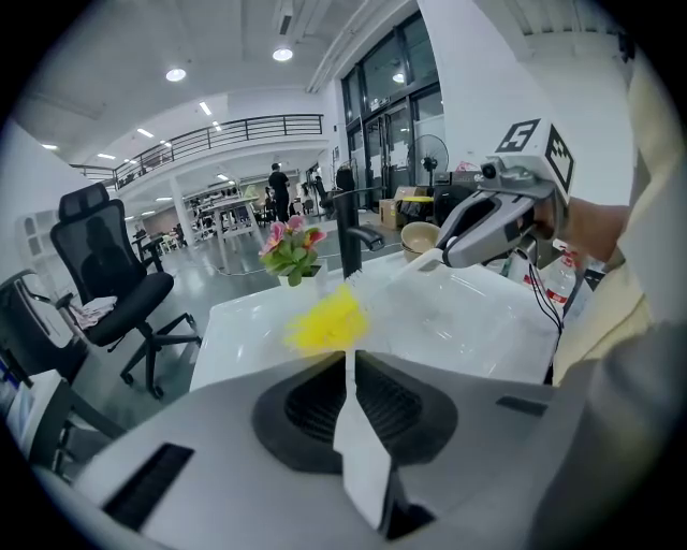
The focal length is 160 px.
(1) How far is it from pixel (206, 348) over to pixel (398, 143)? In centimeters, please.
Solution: ~399.0 centimeters
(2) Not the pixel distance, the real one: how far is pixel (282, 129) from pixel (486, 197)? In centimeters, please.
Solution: ~600.1 centimeters
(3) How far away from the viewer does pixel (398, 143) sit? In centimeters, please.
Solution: ~273.7 centimeters
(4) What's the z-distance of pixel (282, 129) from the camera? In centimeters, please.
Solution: ~378.5 centimeters
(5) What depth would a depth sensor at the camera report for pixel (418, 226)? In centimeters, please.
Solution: ~38.9 centimeters
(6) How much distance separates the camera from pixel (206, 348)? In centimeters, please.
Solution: ~19.9 centimeters
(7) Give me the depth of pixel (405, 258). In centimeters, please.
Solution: ~41.6 centimeters
